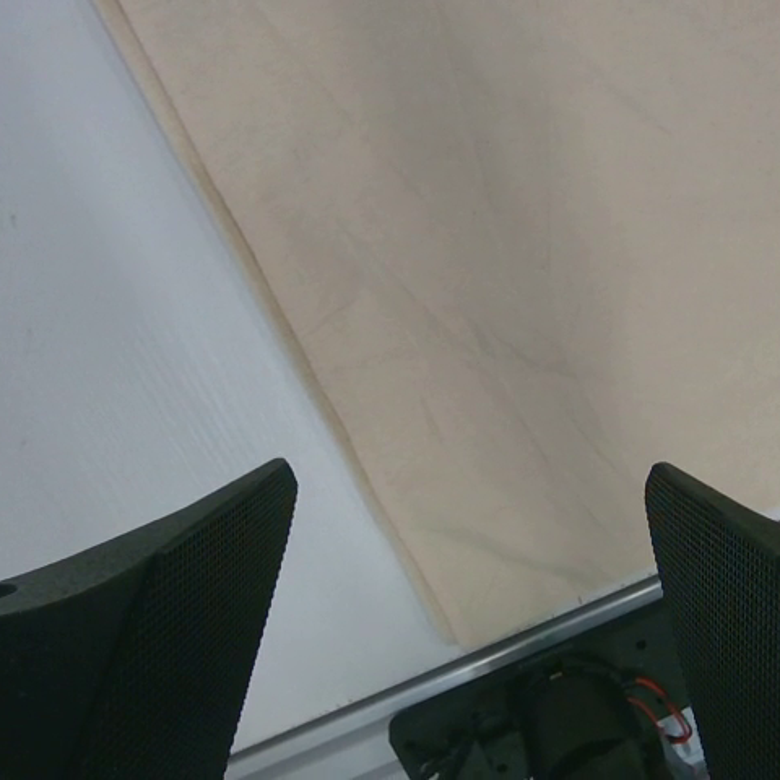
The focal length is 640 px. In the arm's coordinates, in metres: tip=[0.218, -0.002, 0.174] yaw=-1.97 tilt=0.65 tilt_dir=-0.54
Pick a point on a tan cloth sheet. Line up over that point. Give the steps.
Tan cloth sheet: pixel (569, 244)
Going straight down, the gripper lands at: (436, 364)
Gap right in the image ≈ 0.064 m
Gap up in the image ≈ 0.057 m
Image right, in the arm's axes = (cos(yaw), sin(yaw)) = (cos(-1.97), sin(-1.97)) = (-0.389, -0.921)
Image up, in the arm's axes = (-sin(yaw), cos(yaw)) = (0.921, -0.389)
Move = gap right * image right + gap up * image up = 0.064 * (-0.389, -0.921) + 0.057 * (0.921, -0.389) = (0.028, -0.081) m
Goal = tip + move = (0.218, -0.002) + (0.028, -0.081) = (0.246, -0.083) m
Distance to move = sqrt(0.028^2 + (-0.081)^2) = 0.086 m
Lined up to begin with (within 0.02 m)? 0.086 >= 0.02, so no
